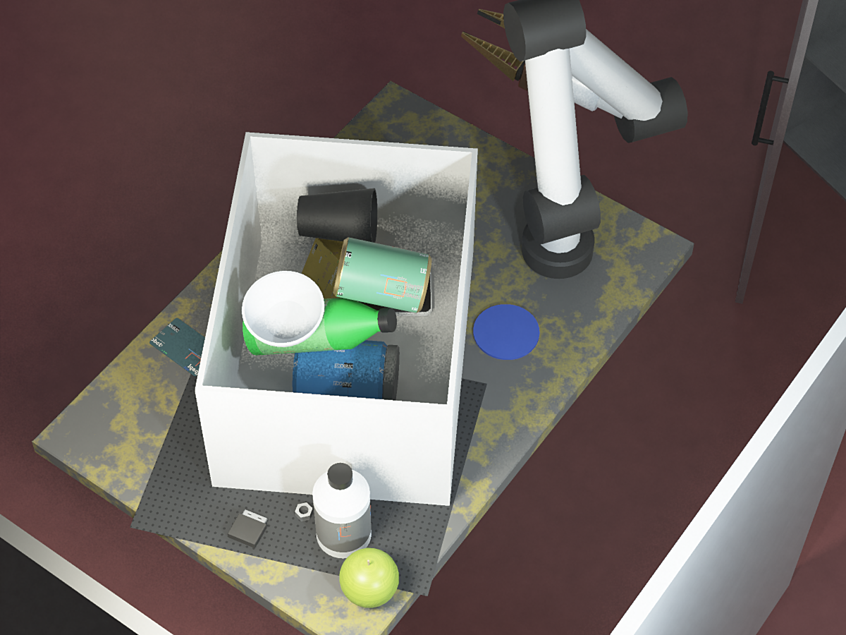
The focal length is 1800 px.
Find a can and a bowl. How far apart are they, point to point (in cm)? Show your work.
Can: pixel (382, 275), depth: about 218.2 cm
Bowl: pixel (283, 308), depth: about 223.3 cm
Difference across the image: about 13.1 cm
Depth difference = 223.3 - 218.2 = 5.1 cm
Straight-line distance = sqrt(difference across the image^2 + depth difference^2) = sqrt(13.1^2 + 5.1^2) = 14.1 cm
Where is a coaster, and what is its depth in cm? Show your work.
Pixel: (506, 331)
Opposite edges: (473, 331), (538, 331)
Size in the image = 538 - 473 = 65 px
Real size: about 8.8 cm
Depth = focal length * real size / size in the image = 1800 * 8.8 / 65 = 243.7 cm
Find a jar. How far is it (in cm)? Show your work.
Pixel: (349, 372)
Opposite edges: (293, 363), (398, 371)
Size in the image = sqrt((398 - 293)^2 + (371 - 363)^2) = 105 px
Real size: about 13.4 cm
Depth = focal length * real size / size in the image = 1800 * 13.4 / 105 = 229.7 cm
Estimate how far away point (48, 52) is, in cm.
370.4
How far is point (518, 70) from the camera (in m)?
2.53
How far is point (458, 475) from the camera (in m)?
2.28
